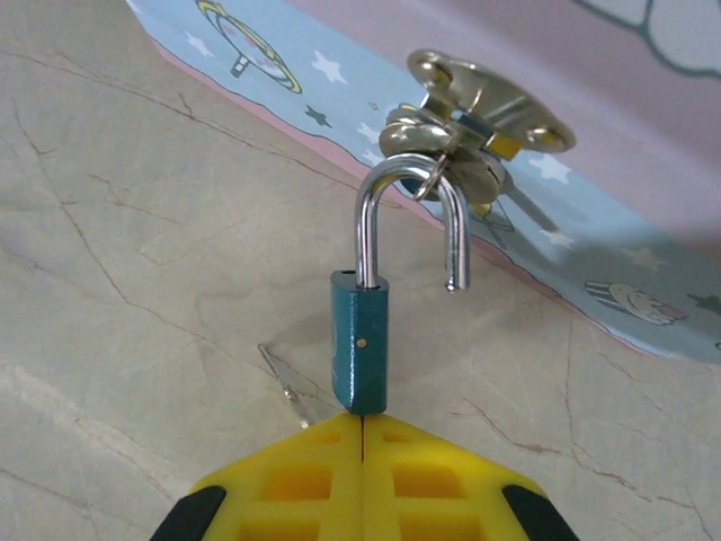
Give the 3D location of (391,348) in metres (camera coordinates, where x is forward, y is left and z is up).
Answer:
(0.115, -0.009, -0.020)

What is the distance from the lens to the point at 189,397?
111mm

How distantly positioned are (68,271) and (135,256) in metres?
0.017

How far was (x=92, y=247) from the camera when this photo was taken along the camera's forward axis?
11.2 cm

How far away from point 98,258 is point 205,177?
0.111 ft

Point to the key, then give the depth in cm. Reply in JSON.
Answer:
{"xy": [279, 378], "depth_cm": 11.3}

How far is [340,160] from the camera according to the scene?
0.112 metres

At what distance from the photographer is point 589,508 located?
11.5cm

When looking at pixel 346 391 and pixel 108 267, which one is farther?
pixel 108 267

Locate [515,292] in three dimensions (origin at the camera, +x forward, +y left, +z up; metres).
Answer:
(0.118, -0.043, -0.005)

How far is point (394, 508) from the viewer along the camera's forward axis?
0.194ft

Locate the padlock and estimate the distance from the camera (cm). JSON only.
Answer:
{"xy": [361, 344], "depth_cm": 8.5}

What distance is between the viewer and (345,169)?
0.383 ft

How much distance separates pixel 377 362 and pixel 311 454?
22 mm

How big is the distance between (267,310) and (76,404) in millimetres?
52

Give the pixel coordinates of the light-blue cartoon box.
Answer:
(631, 283)

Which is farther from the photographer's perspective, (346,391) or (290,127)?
(290,127)

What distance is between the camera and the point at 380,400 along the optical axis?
88mm

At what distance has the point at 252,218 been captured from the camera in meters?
0.115
